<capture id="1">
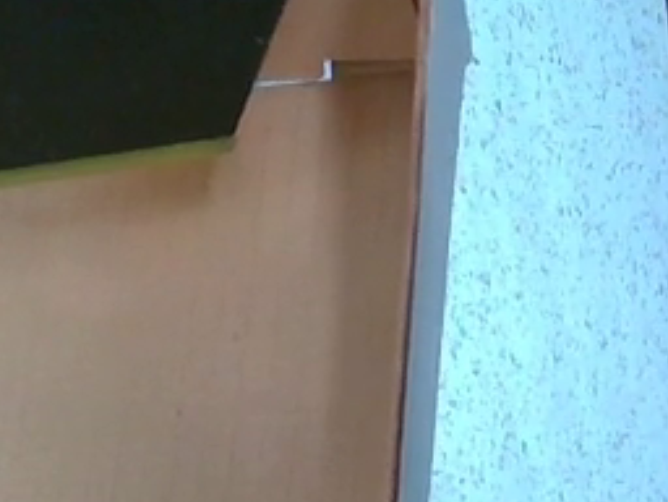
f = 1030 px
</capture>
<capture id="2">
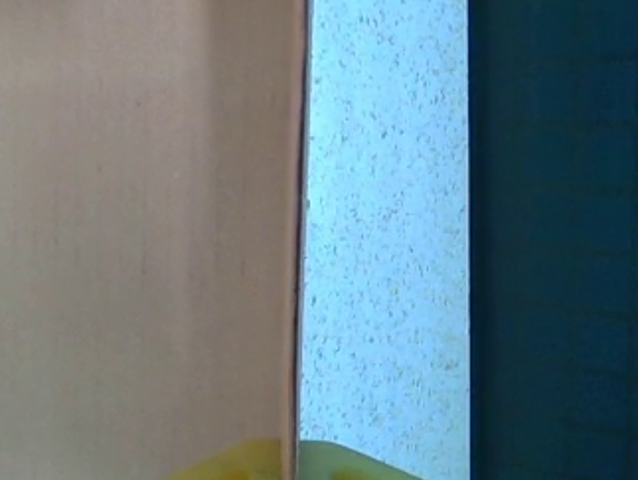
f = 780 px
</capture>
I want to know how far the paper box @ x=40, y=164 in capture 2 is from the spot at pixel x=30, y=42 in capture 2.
2.3 centimetres.

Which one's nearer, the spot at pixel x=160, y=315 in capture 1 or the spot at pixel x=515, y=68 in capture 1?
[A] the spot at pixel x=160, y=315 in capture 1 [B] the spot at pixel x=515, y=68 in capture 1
A

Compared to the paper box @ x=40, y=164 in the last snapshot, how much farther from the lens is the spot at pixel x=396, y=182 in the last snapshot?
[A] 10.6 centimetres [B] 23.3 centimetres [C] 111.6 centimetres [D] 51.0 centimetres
B

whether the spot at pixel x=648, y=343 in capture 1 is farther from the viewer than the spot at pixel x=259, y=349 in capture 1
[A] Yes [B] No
A

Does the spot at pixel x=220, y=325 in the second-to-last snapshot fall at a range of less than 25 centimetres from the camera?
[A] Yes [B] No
A

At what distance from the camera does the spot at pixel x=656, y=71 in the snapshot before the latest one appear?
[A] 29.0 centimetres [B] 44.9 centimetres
B

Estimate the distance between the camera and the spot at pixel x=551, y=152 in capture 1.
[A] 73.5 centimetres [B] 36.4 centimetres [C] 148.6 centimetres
B

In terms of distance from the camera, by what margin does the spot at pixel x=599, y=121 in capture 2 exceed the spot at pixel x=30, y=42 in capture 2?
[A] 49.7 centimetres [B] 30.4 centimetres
B

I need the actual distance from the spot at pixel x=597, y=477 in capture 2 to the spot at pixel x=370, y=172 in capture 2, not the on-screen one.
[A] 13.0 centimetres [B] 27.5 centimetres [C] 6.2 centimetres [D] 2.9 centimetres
B

